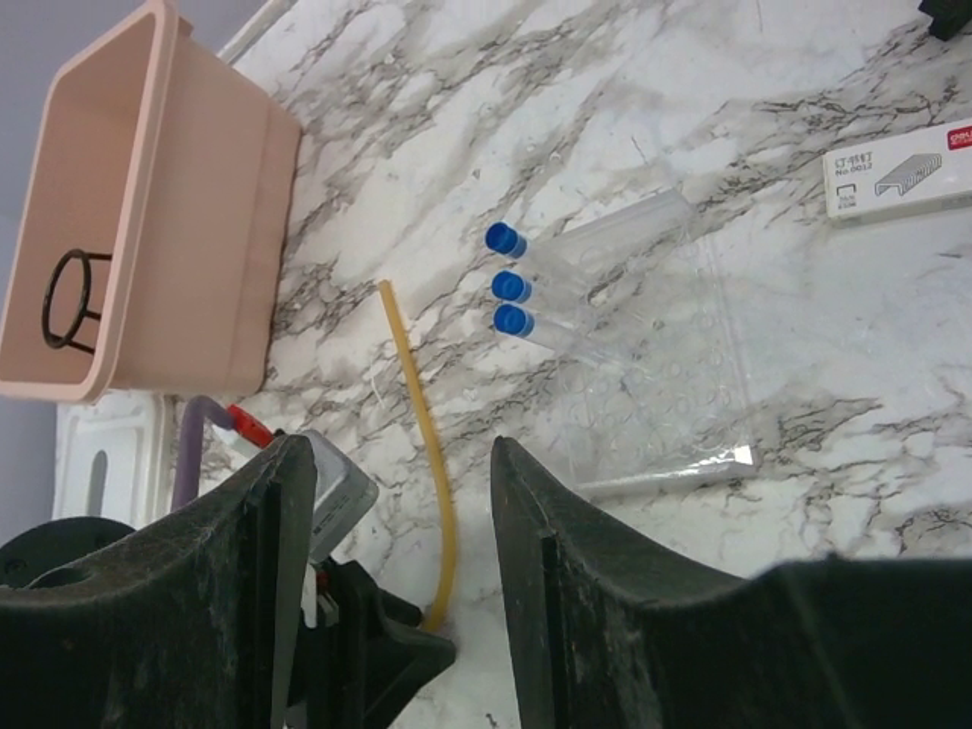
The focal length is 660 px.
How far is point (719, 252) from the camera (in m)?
0.321
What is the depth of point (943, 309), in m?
0.259
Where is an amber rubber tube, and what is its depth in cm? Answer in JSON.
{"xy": [448, 509], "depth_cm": 40.0}
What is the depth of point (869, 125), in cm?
28.7
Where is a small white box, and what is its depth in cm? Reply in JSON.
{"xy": [913, 173], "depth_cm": 26.0}
